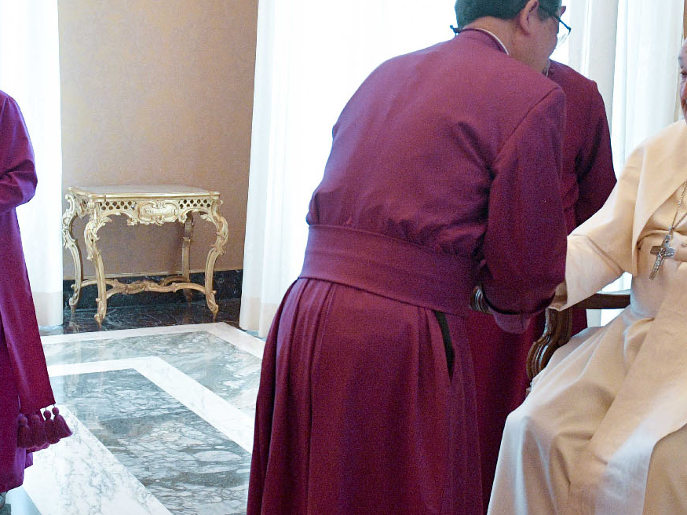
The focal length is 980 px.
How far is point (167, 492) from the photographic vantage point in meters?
3.81

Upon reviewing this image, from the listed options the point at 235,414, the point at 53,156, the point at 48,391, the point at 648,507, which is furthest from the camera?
the point at 53,156

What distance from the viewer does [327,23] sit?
6.13 m

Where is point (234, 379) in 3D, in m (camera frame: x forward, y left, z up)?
(5.47, 0.61, -0.68)

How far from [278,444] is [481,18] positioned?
3.19 feet

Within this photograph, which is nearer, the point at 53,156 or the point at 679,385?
the point at 679,385

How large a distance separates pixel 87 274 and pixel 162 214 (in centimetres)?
96

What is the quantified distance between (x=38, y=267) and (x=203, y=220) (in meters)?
1.43

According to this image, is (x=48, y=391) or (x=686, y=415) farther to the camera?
(x=48, y=391)

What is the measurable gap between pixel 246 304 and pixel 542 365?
4.13m

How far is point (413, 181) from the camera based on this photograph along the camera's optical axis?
1.84 m

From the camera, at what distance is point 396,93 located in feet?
6.36

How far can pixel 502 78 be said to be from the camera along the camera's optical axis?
1.87 m

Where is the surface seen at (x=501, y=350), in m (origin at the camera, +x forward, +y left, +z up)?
(3.17, -0.50, -0.29)

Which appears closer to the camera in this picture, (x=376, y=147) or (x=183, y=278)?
(x=376, y=147)

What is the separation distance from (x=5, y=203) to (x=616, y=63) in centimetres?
240

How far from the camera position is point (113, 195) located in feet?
21.4

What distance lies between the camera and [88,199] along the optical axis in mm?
6541

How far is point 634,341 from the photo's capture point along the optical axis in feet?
8.96

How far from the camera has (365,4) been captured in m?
5.75

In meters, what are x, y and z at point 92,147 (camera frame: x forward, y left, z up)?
(7.14, 1.87, 0.82)

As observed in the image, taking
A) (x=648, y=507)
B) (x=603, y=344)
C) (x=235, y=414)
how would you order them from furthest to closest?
(x=235, y=414) → (x=603, y=344) → (x=648, y=507)

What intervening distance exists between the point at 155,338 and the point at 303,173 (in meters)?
1.46
